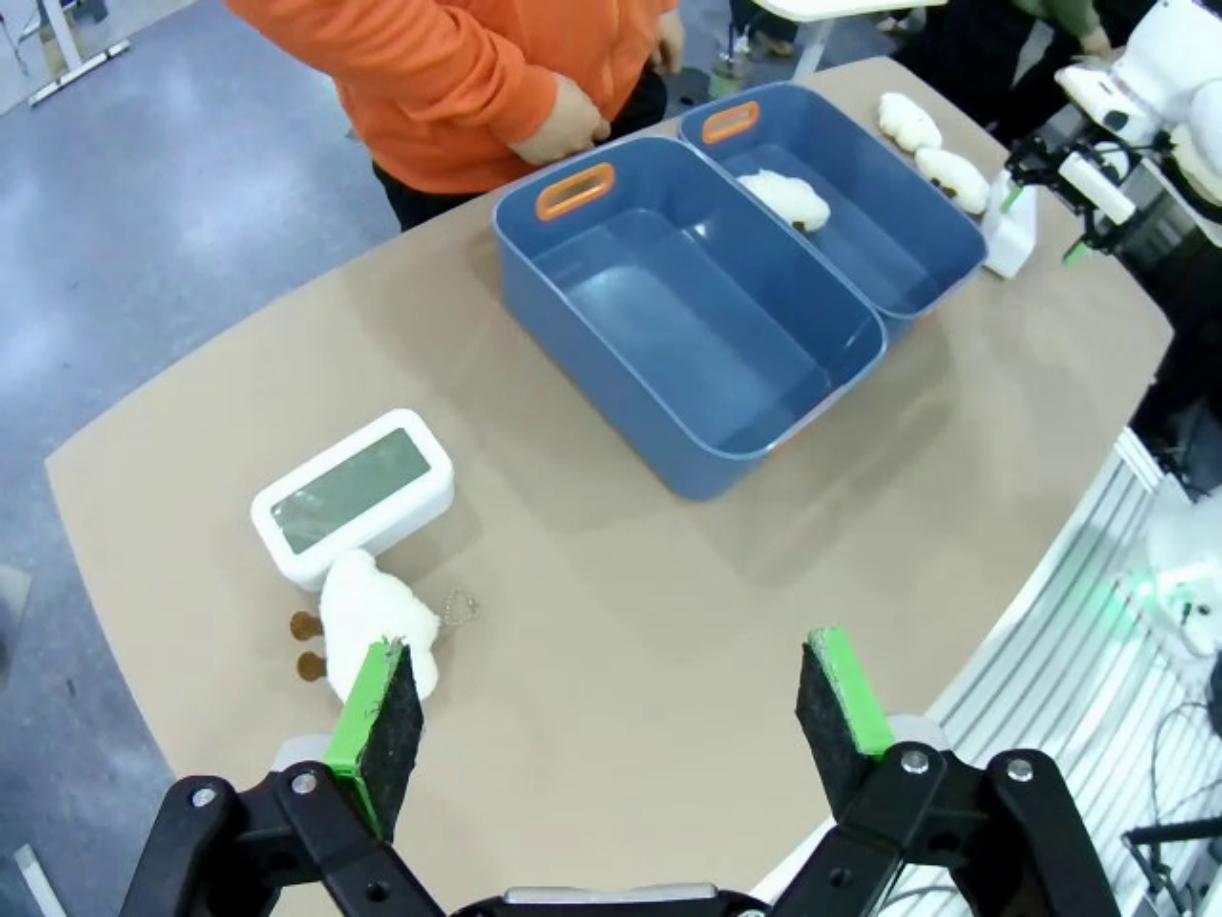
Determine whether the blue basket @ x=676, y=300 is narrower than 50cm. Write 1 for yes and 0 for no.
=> 1
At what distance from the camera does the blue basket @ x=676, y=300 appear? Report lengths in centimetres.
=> That's 58.9cm.
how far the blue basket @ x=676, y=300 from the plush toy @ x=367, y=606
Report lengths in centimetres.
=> Close to 36.1cm.
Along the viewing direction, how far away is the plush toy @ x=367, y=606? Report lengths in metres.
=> It's about 0.405m away.
